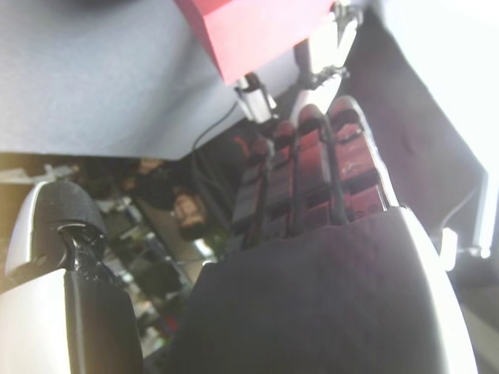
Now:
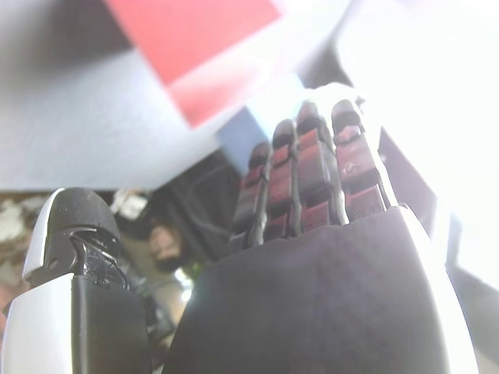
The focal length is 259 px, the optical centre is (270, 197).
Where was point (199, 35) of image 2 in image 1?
out of view
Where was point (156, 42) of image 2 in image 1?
out of view
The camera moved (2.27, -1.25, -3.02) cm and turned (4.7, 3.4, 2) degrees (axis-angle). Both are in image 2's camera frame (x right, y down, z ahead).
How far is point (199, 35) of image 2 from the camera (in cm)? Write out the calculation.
In image 1: out of view, so can't triangulate
Depth by eye ≈ 17.7 cm
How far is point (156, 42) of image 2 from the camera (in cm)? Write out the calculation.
In image 1: out of view, so can't triangulate
Depth by eye ≈ 17.4 cm
